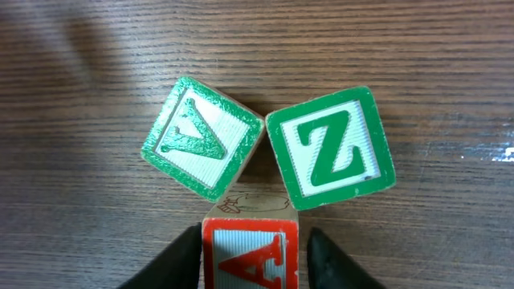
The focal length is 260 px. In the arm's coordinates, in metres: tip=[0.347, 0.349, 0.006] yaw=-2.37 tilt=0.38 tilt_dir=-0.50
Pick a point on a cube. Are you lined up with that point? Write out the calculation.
Cube: pixel (325, 132)
Where the gripper would land: (254, 239)
Gap right in the picture ≈ 0.021 m
Gap up in the picture ≈ 0.039 m
Picture right, in the arm's axes = (cos(yaw), sin(yaw)) = (cos(-2.37), sin(-2.37)) = (-0.717, -0.697)
Picture up, in the arm's axes = (-sin(yaw), cos(yaw)) = (0.697, -0.717)
Move = gap right × picture right + gap up × picture up = 0.021 × (-0.717, -0.697) + 0.039 × (0.697, -0.717) = (0.012, -0.043) m
Target = tip + move = (0.347, 0.349) + (0.012, -0.043) = (0.359, 0.306) m
Distance to move = √(0.012² + (-0.043)²) = 0.045 m
Lined up (within 0.02 m)? 0.045 ≥ 0.02, so no
